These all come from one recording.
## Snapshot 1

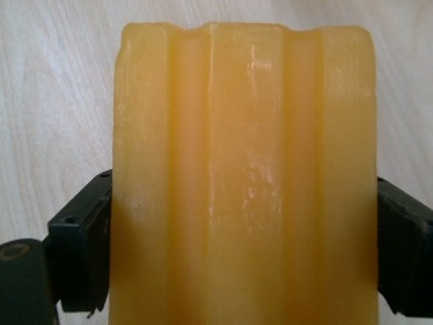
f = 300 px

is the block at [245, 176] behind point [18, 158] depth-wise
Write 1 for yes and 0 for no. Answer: 0
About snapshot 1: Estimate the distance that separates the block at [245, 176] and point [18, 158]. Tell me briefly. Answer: About 11 cm, straight-line.
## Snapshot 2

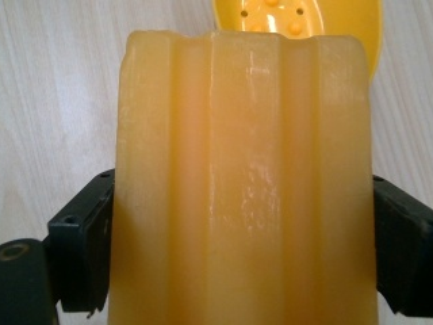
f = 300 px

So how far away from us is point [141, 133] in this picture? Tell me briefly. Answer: 7 cm from the camera.
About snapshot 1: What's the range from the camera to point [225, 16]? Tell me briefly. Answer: Roughly 13 cm.
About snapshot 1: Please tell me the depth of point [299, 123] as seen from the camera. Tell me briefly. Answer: Maybe 8 cm.
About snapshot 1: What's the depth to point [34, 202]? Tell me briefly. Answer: Somewhere near 13 cm.
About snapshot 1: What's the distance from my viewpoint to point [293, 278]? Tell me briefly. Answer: Its depth is about 7 cm.
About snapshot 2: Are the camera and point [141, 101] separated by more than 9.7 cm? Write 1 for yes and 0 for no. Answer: 0
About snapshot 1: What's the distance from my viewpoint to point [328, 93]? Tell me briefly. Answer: Roughly 8 cm.
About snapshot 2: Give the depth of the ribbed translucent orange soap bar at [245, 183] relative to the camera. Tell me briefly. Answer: 7 cm from the camera.
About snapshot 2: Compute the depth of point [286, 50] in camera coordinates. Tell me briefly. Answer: 8 cm or so.
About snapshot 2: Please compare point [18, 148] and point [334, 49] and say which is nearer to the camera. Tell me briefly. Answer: Going with point [334, 49].
